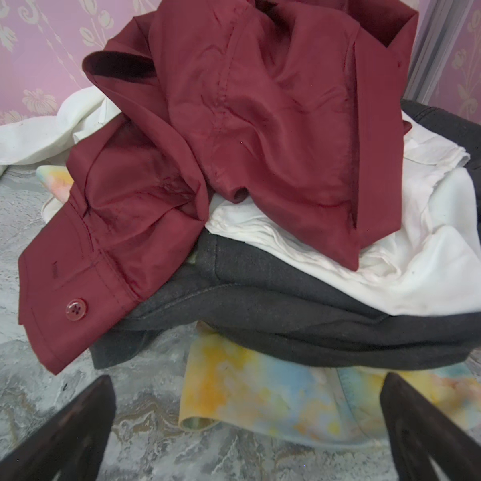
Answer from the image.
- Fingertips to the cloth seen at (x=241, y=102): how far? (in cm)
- 16.3 centimeters
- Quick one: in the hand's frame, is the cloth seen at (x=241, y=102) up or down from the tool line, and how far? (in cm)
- up by 8.0 centimeters
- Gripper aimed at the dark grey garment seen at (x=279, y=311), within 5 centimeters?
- yep
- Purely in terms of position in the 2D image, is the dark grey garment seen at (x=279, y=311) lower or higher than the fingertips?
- higher
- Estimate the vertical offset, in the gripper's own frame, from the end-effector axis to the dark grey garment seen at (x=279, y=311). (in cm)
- down by 2.4 centimeters
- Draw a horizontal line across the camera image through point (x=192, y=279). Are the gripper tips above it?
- nope
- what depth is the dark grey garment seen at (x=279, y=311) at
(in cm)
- 16.2 centimeters
